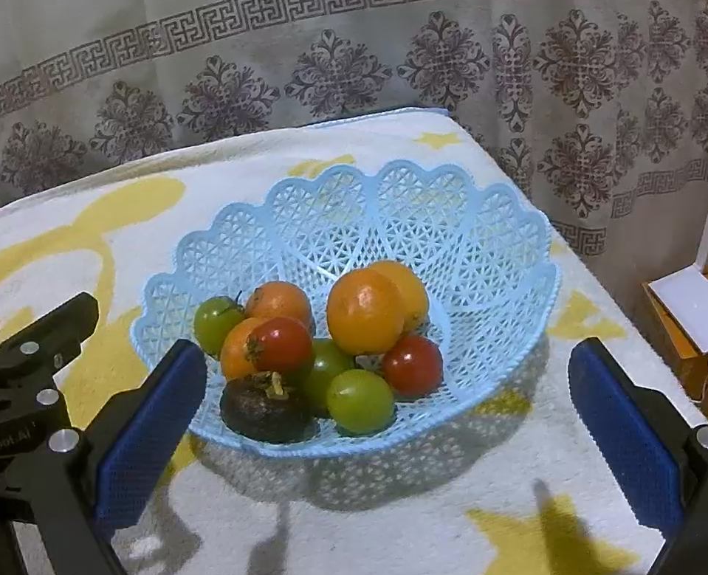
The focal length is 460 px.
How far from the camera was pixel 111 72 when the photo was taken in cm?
51.8

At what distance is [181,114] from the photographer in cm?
56.8

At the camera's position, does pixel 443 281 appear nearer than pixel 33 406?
No

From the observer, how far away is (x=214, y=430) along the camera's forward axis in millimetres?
166

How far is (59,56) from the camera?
0.471 meters

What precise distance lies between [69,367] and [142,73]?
440mm

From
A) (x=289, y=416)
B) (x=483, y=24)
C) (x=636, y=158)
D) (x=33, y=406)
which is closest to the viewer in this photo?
(x=33, y=406)

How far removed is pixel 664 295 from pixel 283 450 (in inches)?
35.88

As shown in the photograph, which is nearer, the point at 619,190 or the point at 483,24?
the point at 483,24

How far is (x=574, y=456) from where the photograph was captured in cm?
17.0

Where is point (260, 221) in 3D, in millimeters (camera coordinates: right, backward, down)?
(-63, -300, -43)

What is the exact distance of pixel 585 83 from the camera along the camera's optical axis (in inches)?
19.67

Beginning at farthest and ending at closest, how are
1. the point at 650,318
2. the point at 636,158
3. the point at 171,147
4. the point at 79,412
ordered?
1. the point at 650,318
2. the point at 636,158
3. the point at 171,147
4. the point at 79,412

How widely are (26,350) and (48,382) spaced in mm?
16

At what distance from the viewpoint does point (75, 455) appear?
0.068m

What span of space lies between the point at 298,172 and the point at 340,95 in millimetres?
234

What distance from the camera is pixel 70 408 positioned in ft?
0.824

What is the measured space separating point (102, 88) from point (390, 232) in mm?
503

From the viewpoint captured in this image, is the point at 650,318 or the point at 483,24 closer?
the point at 483,24

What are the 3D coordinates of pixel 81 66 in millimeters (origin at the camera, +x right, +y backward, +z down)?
(-389, -496, -288)

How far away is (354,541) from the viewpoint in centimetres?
16.3

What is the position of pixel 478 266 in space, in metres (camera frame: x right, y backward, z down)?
(0.071, -0.254, -0.011)

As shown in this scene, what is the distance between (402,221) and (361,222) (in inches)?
1.13
